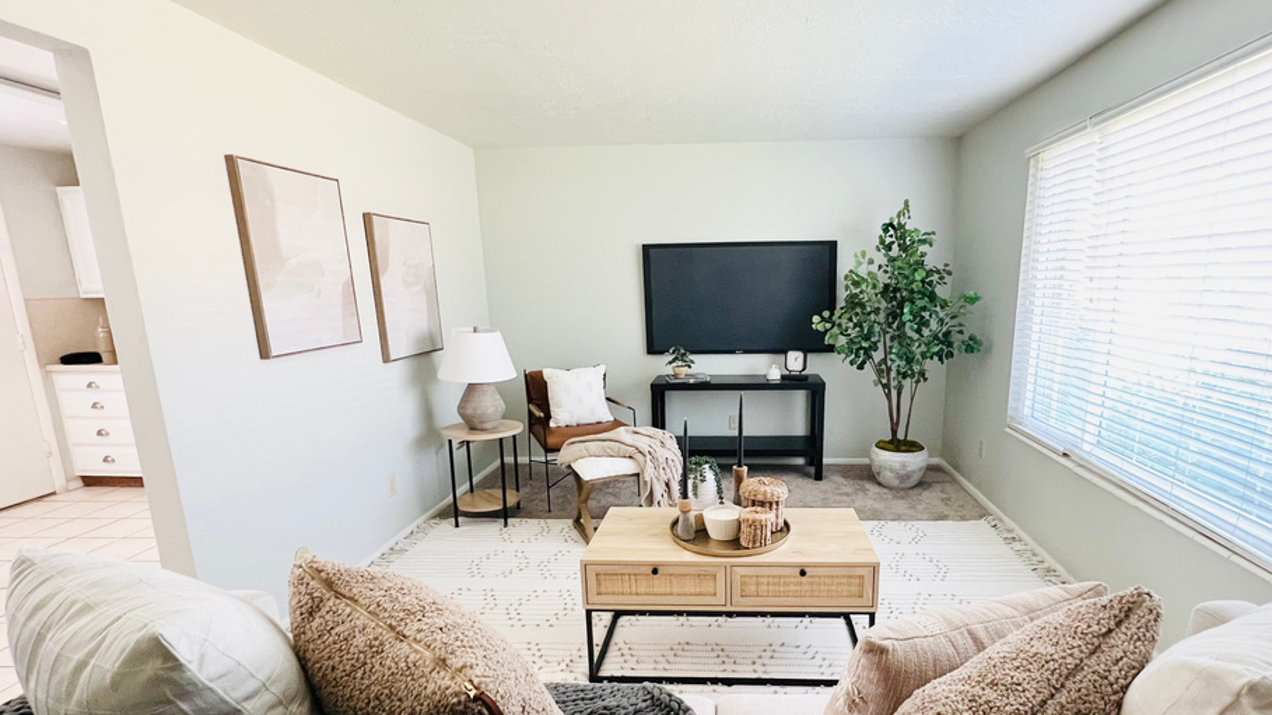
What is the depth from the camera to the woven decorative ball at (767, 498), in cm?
206.8
